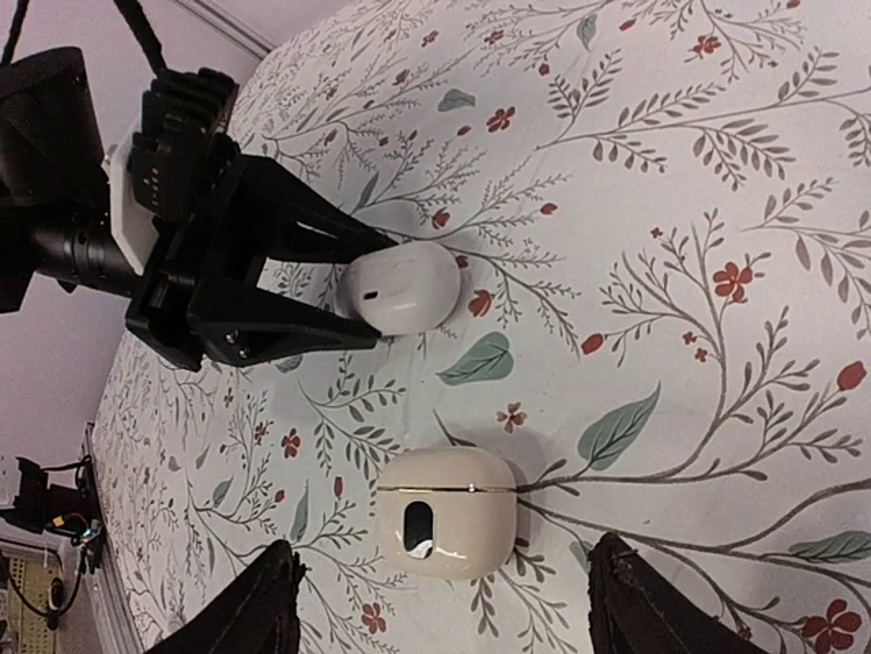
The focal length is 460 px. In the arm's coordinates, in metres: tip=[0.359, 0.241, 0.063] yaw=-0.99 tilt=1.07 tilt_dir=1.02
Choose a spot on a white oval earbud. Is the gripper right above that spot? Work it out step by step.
White oval earbud: at (400, 289)
Going straight down, the gripper lands at: (549, 551)
Gap right in the image ≈ -0.042 m
Gap up in the image ≈ 0.100 m
Image right, in the arm's axes = (cos(yaw), sin(yaw)) = (cos(-0.99), sin(-0.99)) = (0.549, -0.836)
Image up, in the arm's axes = (-sin(yaw), cos(yaw)) = (0.836, 0.549)
Move = gap right × image right + gap up × image up = -0.042 × (0.549, -0.836) + 0.100 × (0.836, 0.549) = (0.061, 0.090) m
New position = tip + move = (0.359, 0.241) + (0.061, 0.090) = (0.420, 0.331) m
Length of the move = √(0.061² + 0.090²) = 0.109 m
Lined up (within 0.02 m)? 0.109 ≥ 0.02, so no
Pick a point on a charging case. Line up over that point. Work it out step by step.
Charging case: at (445, 500)
Going straight down, the gripper lands at: (549, 551)
Gap right in the image ≈ -0.022 m
Gap up in the image ≈ 0.018 m
Image right, in the arm's axes = (cos(yaw), sin(yaw)) = (cos(-0.99), sin(-0.99)) = (0.549, -0.836)
Image up, in the arm's axes = (-sin(yaw), cos(yaw)) = (0.836, 0.549)
Move = gap right × image right + gap up × image up = -0.022 × (0.549, -0.836) + 0.018 × (0.836, 0.549) = (0.003, 0.028) m
New position = tip + move = (0.359, 0.241) + (0.003, 0.028) = (0.362, 0.269) m
Length of the move = √(0.003² + 0.028²) = 0.028 m
Lined up before the move (within 0.02 m)? 0.028 ≥ 0.02, so no
